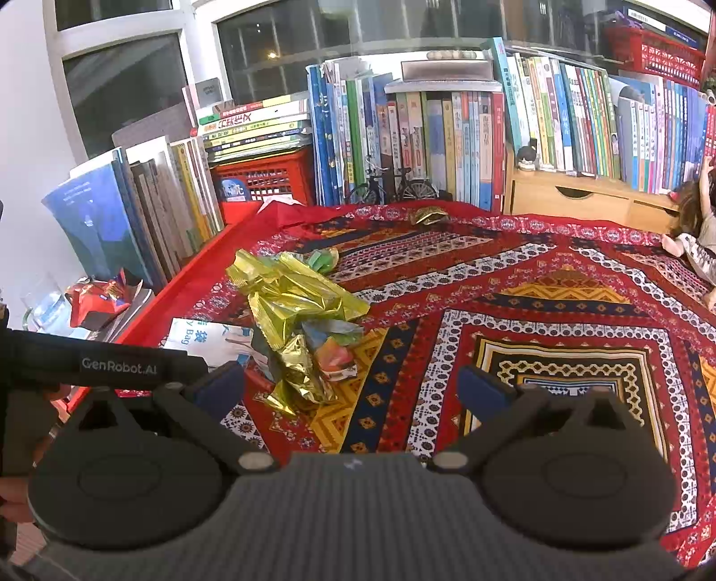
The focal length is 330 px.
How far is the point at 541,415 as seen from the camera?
0.235 ft

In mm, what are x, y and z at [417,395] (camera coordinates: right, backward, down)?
(62, -315, 110)

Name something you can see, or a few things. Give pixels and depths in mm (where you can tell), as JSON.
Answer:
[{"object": "wooden drawer box", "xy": [577, 199], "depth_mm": 491}, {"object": "doll", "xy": [694, 242]}]

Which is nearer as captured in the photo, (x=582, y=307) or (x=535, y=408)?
(x=535, y=408)

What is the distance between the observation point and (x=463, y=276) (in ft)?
1.48

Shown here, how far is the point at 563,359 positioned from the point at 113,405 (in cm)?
38.9

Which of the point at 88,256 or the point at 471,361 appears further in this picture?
the point at 88,256

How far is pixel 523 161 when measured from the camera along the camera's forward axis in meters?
0.51

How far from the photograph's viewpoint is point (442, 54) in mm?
523

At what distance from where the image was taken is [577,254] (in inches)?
17.92

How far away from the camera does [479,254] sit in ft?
1.60

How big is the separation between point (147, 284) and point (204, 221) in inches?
8.76

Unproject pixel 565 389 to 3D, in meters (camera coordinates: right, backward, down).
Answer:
(0.221, -0.286, 0.110)

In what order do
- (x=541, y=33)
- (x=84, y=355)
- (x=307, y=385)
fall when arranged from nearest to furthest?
(x=84, y=355)
(x=307, y=385)
(x=541, y=33)

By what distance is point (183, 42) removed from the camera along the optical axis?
0.65 metres

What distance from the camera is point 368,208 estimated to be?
612 millimetres

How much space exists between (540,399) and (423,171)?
591mm

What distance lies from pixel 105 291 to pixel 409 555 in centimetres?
51.9
